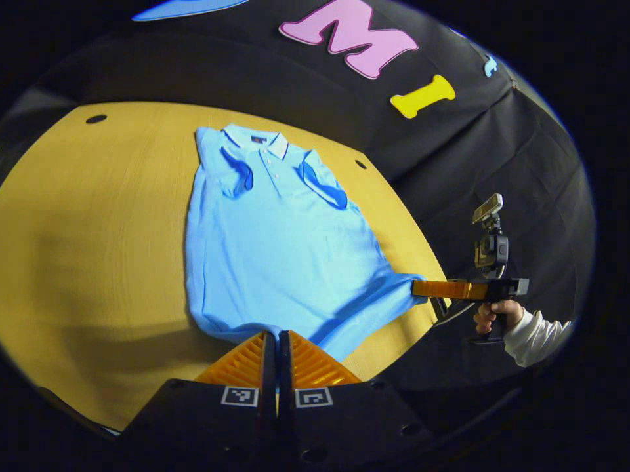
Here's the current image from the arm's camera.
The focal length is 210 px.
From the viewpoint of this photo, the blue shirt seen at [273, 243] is 11.4 in away.
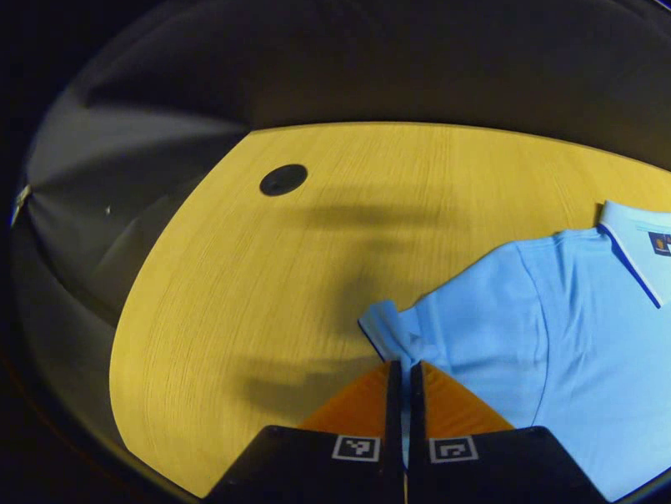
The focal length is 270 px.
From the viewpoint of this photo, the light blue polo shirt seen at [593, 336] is 4.1 in away.
